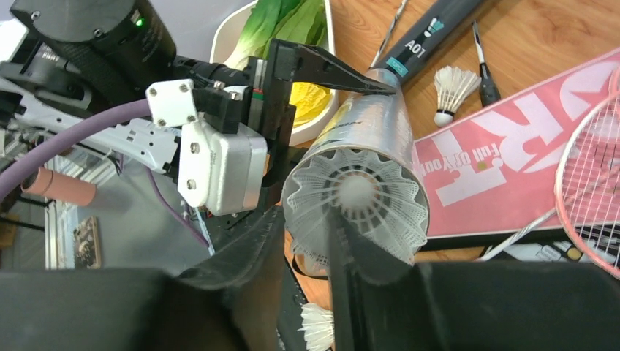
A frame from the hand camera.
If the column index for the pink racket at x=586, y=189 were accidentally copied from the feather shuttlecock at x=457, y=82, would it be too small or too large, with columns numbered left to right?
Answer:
too small
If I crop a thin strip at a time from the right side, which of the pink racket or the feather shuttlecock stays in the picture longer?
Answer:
the feather shuttlecock
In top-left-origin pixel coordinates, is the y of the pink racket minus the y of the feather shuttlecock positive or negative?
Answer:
positive
